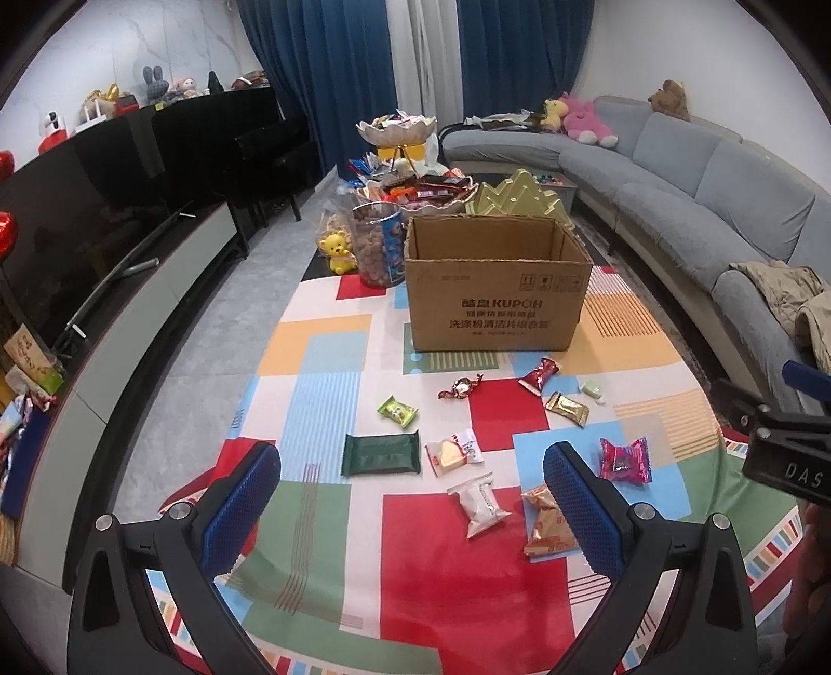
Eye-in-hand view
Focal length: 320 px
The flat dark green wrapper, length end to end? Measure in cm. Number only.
9.1

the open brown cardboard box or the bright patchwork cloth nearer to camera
bright patchwork cloth

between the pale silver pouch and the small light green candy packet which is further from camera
small light green candy packet

